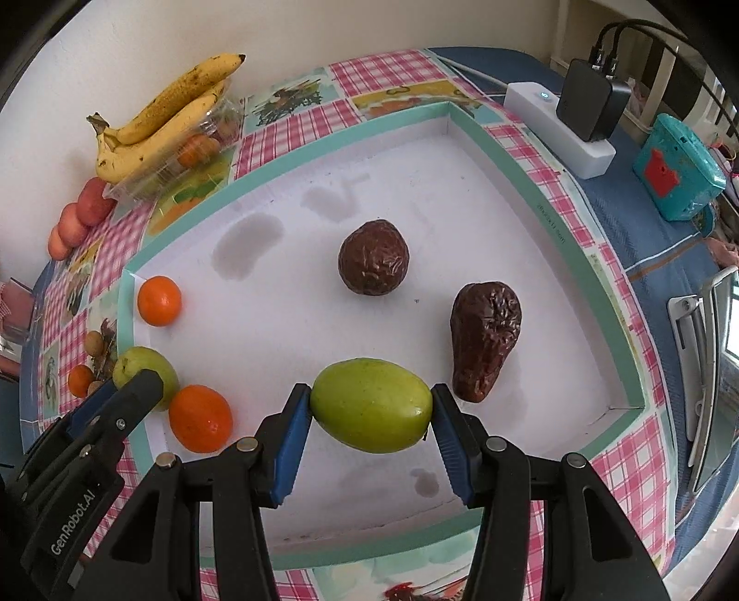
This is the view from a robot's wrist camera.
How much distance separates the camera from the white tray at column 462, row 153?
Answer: Approximately 171 millimetres.
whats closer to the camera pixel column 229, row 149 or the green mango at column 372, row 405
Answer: The green mango at column 372, row 405, by the look of it.
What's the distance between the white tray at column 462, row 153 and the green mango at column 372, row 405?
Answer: roughly 179 millimetres
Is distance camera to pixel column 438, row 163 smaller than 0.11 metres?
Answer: No.
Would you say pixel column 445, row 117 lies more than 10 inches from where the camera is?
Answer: No.
